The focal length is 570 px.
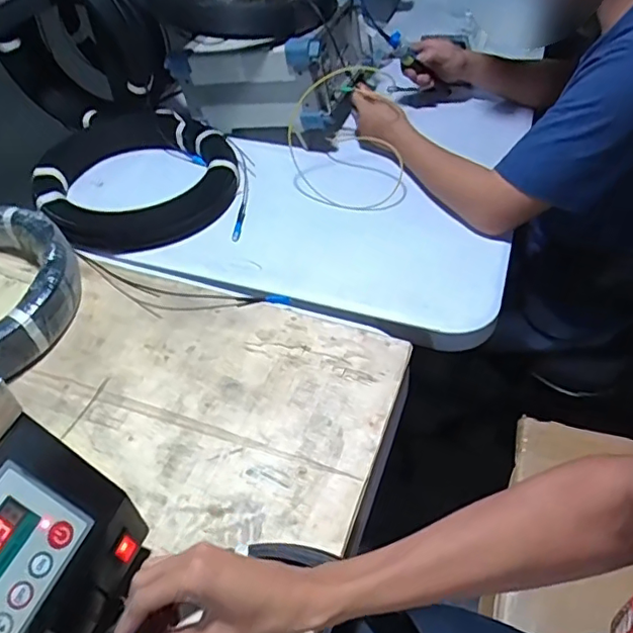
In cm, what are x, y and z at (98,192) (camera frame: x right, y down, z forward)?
(-37.6, -21.4, 98.9)

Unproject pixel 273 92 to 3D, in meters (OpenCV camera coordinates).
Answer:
(-0.075, -0.388, 0.993)

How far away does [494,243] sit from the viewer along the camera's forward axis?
87.4 cm

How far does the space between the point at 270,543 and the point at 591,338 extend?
751 mm

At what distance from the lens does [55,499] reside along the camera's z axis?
434mm

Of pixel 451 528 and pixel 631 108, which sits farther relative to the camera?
pixel 631 108

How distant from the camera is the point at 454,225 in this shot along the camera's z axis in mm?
912

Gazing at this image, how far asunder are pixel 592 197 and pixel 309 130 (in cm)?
48.8

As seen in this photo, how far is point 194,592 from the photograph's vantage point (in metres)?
0.402

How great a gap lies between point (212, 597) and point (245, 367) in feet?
1.062

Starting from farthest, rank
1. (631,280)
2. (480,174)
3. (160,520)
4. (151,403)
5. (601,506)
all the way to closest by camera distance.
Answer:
(631,280) → (480,174) → (151,403) → (160,520) → (601,506)

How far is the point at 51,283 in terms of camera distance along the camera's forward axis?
0.707 metres

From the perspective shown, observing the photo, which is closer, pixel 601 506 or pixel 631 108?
pixel 601 506

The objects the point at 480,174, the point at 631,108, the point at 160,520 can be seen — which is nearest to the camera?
the point at 160,520

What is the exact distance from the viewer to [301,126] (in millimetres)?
1030

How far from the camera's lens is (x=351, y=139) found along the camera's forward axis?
1044mm

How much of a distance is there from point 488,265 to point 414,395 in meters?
0.635

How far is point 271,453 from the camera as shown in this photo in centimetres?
61.3

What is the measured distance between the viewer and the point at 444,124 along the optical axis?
3.926 ft

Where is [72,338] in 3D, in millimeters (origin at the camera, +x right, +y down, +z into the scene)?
(-313, 28, 734)

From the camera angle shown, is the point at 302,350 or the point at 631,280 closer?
the point at 302,350

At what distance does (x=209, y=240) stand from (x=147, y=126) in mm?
305

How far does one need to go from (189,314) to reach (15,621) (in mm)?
419
